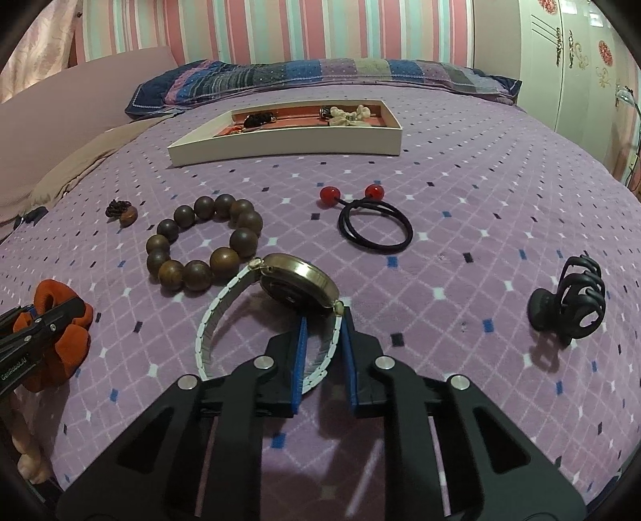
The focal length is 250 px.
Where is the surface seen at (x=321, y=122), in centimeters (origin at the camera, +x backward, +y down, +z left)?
(-40.8, -24.2, -0.3)

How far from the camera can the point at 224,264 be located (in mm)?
142

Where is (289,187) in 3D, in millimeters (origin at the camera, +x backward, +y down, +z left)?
(-229, -65, 30)

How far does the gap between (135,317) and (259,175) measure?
188mm

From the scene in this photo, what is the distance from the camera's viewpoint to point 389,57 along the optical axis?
128.7 centimetres

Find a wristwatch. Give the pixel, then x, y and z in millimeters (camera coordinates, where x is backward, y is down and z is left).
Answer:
[299,287], at (-109, 14, 9)

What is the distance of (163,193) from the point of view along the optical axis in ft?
0.82

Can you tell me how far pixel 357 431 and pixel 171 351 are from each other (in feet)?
0.35

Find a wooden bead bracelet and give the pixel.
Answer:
[204, 245]

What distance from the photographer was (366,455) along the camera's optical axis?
8.0 centimetres

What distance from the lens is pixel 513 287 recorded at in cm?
12.5

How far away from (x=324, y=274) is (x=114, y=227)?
0.26 meters

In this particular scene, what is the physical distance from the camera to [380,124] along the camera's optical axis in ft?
1.29

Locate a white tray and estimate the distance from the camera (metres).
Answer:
(289,144), 0.285 metres

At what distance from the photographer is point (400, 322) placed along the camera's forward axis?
121 mm

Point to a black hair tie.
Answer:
[373,223]

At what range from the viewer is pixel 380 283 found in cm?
14.0

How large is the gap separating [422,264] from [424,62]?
4.624ft

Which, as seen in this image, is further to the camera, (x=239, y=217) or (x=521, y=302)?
(x=239, y=217)

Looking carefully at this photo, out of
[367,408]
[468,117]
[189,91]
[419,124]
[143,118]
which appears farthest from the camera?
[189,91]

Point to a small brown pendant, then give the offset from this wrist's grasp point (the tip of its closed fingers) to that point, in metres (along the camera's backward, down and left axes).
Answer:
(126,216), offset (-0.078, -0.079, 0.213)

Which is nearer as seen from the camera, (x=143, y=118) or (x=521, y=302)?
(x=521, y=302)
